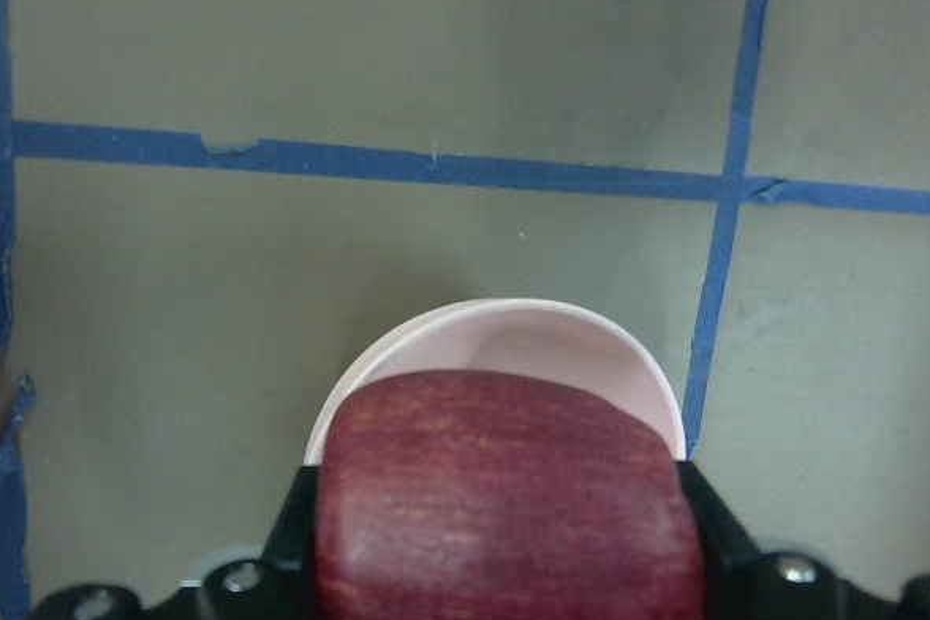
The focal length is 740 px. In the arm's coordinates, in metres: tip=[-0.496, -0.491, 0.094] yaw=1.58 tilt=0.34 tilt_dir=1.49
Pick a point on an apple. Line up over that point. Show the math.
Apple: pixel (508, 538)
Spot straight below the gripper: (494, 500)
Offset right in the image ≈ -0.014 m
Offset up in the image ≈ 0.014 m, ignoring height (the point only appears below the landing spot because of the viewpoint)
Image right, in the arm's axes = (cos(yaw), sin(yaw)) = (cos(1.58), sin(1.58)) = (-0.009, 1.000)
Image up, in the arm's axes = (-sin(yaw), cos(yaw)) = (-1.000, -0.009)
Move = offset right × image right + offset up × image up = -0.014 × (-0.009, 1.000) + 0.014 × (-1.000, -0.009) = (-0.014, -0.014) m
Target = tip + move = (-0.496, -0.491) + (-0.014, -0.014) = (-0.510, -0.505) m
Distance to move = √((-0.014)² + (-0.014)²) = 0.01980 m
Lined up before moving (within 0.02 m)? 0.01980 < 0.02, so yes
